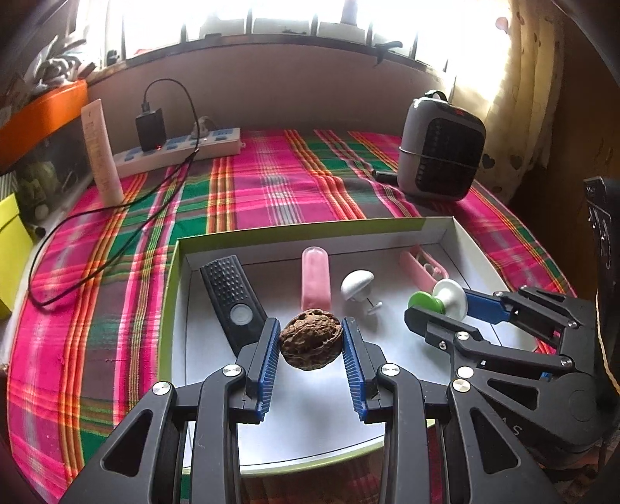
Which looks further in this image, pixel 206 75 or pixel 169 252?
pixel 206 75

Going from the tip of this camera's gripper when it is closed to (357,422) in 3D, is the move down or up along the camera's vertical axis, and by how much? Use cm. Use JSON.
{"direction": "down", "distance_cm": 5.5}

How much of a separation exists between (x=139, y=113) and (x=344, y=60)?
0.452 metres

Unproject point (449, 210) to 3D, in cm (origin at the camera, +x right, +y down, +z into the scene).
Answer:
(18.5, -7.1, 27.3)

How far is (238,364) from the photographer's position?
0.271 ft

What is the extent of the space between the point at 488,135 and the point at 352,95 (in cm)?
44.6

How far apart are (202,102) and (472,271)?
0.531 m

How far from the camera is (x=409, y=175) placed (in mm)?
256

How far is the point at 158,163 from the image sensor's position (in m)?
0.293

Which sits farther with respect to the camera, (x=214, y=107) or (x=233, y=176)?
(x=214, y=107)

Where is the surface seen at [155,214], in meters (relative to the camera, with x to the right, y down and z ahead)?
(-0.165, -0.052, 0.215)

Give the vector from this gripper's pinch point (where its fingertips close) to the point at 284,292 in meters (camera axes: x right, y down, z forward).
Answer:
(-0.018, -0.014, 0.037)

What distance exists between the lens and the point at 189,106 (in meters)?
0.364

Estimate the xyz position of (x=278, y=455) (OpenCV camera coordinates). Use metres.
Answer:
(-0.017, 0.102, 0.096)

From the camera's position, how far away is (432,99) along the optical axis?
19.9cm

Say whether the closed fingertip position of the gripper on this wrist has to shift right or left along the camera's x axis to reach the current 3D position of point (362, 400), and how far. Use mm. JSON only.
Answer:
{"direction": "right", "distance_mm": 17}

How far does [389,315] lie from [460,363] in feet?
0.246

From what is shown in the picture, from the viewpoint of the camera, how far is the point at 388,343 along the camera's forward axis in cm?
14.7

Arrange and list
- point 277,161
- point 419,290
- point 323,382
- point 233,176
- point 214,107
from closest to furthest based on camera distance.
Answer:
point 323,382 < point 419,290 < point 233,176 < point 277,161 < point 214,107

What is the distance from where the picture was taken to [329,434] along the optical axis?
0.348 feet

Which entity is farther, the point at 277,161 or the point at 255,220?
the point at 277,161

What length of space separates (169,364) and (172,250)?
4.58 inches

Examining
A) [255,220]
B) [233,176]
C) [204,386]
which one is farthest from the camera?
[233,176]

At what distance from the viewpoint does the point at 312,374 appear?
0.130 m

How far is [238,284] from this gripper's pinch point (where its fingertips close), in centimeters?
5.0

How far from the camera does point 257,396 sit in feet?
0.229

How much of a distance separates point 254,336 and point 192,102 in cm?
48.4
